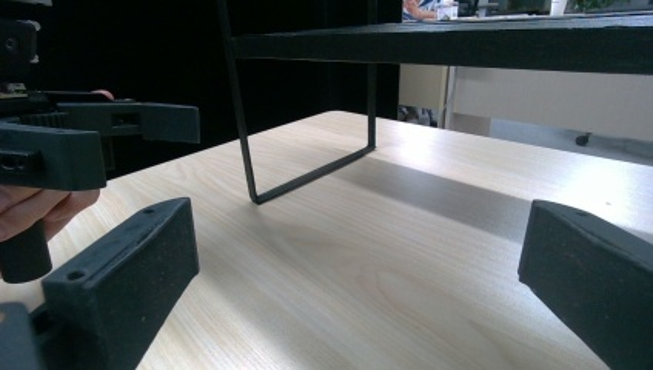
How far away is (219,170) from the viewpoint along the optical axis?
470 millimetres

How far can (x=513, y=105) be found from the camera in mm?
1546

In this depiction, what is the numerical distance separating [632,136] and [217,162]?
1.58m

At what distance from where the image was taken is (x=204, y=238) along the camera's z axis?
0.32 meters

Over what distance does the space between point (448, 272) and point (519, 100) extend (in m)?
1.56

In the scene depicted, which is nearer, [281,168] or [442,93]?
[281,168]

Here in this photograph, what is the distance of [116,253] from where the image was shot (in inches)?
2.41

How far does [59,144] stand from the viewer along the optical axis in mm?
125

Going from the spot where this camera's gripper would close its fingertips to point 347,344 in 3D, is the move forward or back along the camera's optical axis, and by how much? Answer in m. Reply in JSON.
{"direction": "forward", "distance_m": 0.092}

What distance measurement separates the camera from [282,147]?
21.01 inches

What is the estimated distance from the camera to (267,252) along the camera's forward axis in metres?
0.29

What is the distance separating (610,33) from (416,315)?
0.18 meters

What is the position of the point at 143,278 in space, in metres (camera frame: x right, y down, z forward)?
(-0.037, 0.019, 0.067)

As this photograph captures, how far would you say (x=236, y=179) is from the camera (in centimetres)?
43.7

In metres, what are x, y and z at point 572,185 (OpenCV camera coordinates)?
(0.272, 0.001, 0.367)

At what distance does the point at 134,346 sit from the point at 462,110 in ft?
6.12

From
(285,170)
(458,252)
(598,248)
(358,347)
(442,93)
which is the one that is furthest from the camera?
(442,93)

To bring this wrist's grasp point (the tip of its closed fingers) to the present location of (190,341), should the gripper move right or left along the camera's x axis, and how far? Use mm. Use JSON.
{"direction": "left", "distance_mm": 97}

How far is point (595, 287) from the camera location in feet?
0.23

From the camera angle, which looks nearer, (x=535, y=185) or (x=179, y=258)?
(x=179, y=258)

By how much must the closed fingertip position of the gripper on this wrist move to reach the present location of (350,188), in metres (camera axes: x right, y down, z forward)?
(0.020, -0.002, 0.278)

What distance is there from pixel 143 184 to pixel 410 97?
170.5 cm

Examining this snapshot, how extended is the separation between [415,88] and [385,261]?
1762 millimetres

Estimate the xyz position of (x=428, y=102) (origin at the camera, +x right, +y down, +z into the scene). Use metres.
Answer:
(0.568, -0.453, 1.844)

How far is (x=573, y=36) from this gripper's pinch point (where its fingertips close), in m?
0.11

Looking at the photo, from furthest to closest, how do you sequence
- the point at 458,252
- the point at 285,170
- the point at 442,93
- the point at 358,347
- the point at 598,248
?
the point at 442,93, the point at 285,170, the point at 458,252, the point at 358,347, the point at 598,248

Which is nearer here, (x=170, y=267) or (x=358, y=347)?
(x=170, y=267)
